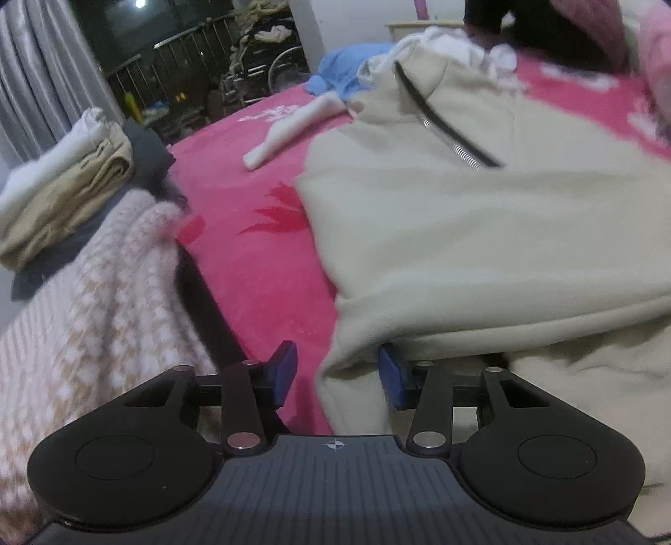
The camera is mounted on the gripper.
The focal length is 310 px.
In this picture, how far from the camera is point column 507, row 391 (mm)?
82 mm
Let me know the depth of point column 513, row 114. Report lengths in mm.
305 mm
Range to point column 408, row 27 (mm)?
1233 mm
